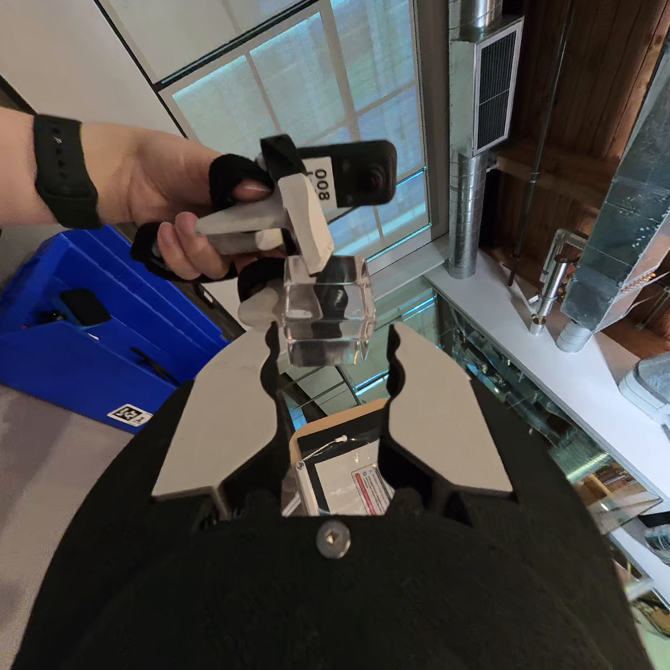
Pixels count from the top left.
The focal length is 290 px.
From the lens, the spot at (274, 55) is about 216.2 centimetres away.
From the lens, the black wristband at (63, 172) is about 17.8 centimetres away.
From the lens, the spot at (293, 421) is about 366.8 centimetres away.
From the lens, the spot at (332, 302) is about 12.4 centimetres away.
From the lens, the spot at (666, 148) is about 130.6 centimetres away.
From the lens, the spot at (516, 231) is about 333.3 centimetres away.
